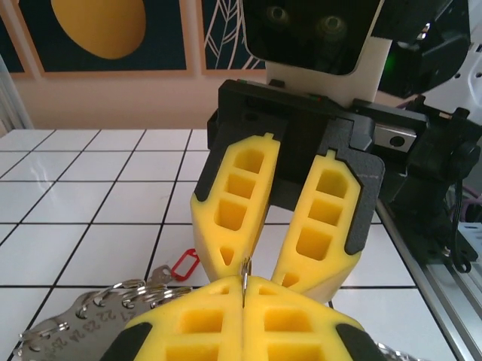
Input: Pretend the robot grabs the red-tagged key and brings it to the tile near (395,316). Does the gripper carry it left or right in the frame?
Output: right
Input: Which vertical direction in the image should the gripper move in to line up with the tile?
Output: down
